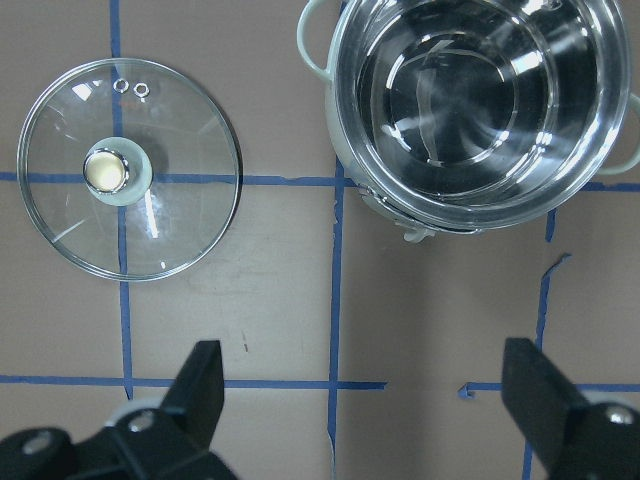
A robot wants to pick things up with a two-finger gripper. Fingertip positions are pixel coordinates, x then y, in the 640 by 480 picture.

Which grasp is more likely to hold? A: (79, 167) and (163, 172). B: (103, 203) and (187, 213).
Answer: A

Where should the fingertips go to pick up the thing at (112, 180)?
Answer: [[80, 150], [154, 191]]

